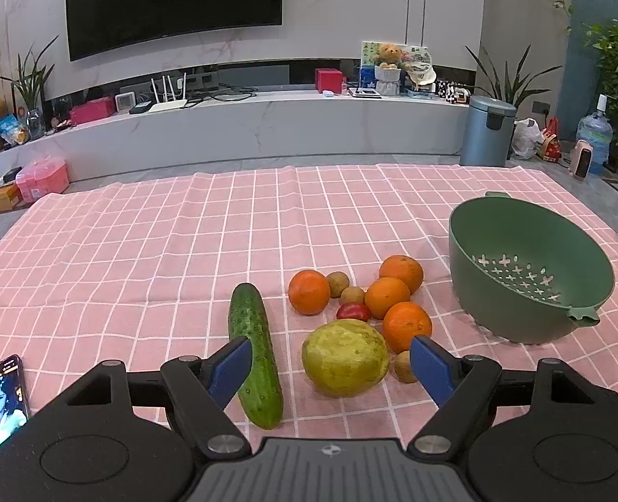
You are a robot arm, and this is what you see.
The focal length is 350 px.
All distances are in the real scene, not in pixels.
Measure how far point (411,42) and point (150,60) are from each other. 1.44 m.
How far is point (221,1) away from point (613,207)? 2.29 m.
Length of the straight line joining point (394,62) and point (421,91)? 0.22 m.
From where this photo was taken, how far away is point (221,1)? 1.38 m.
